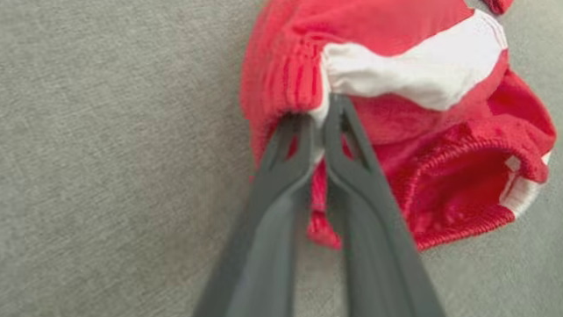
For this image, determine the depth of point 108,258. 6.6 inches
Depth estimate for point 383,225, please. 2.8 inches
Estimate the camera's range to point 144,111. 7.7 inches
Please compare point 552,268 and point 359,249 and say which is nearer to the camera. point 359,249
I need the actual distance from point 144,111 to point 90,138, not the on-screen one. 1.0 inches
What's the z-distance of point 237,178 from the camera? 7.9 inches
i need the depth for point 90,138 7.1 inches
How far is point 359,249 away from point 108,258? 4.9 inches
